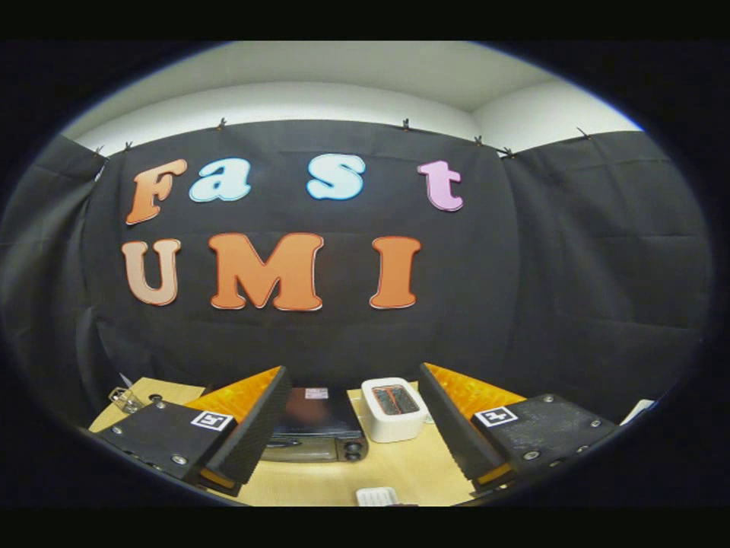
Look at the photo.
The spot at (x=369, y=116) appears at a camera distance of 111.9 cm.
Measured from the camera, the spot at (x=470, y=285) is 81.5 cm away.
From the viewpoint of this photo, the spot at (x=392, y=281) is 75.2 cm away.
